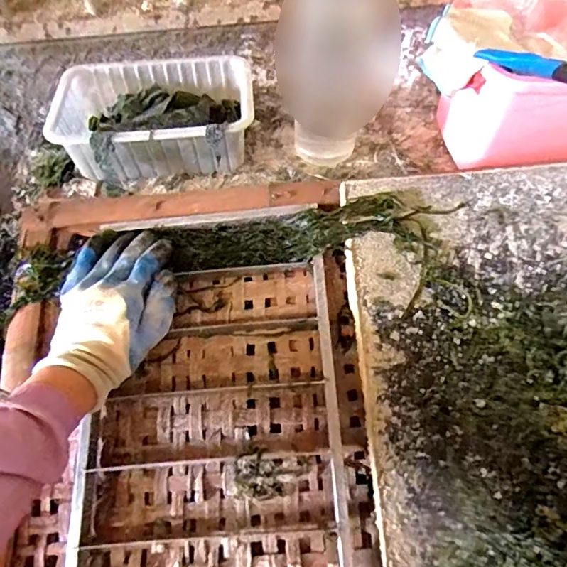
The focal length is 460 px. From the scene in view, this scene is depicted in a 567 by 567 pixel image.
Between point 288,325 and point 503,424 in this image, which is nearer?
point 503,424

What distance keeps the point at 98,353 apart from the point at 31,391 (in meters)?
0.06

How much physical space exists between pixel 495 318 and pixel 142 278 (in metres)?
0.35

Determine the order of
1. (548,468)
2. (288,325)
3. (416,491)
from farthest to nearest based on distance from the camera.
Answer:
1. (288,325)
2. (416,491)
3. (548,468)

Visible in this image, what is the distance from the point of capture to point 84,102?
64.7cm

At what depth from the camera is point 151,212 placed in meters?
0.54

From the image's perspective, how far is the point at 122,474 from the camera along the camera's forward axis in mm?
443

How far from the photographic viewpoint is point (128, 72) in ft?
2.12

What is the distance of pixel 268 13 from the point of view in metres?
0.61

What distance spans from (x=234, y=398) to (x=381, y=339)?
158mm

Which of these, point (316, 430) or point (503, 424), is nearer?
point (503, 424)

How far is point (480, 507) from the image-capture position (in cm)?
36.8

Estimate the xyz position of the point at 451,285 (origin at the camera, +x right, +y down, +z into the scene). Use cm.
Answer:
(16.7, 0.2, 45.9)

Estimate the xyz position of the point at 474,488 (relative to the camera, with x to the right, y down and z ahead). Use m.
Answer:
(0.158, 0.170, 0.382)

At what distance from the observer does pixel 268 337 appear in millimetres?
483

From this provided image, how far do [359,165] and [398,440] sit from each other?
0.38 metres

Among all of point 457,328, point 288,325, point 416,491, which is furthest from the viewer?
point 288,325

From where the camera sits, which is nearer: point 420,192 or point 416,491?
point 416,491

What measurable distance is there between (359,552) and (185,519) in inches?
6.32

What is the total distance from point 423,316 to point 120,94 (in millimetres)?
518

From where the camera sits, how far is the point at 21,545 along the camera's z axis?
431 millimetres

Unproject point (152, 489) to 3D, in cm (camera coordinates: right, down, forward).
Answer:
(-12.4, 19.5, 43.7)

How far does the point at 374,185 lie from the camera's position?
19.98 inches
